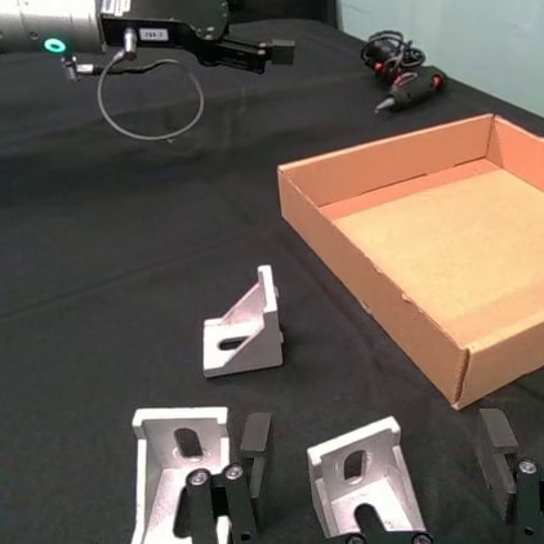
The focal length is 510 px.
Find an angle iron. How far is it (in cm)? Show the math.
Pixel: (364, 485)
Edge pixels: (313, 499), (409, 474)
Span in pixels = √((409 − 313)² + (499 − 474)²) = 99 px
Real span ≈ 3.7 cm
Distance from the camera = focal length × real span ÷ span in pixels = 510 × 3.7 ÷ 99 = 19.1 cm
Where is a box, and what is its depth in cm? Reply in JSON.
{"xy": [365, 282], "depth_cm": 28.4}
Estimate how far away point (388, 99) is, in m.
0.534
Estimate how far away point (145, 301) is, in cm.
30.2
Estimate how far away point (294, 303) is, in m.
0.302
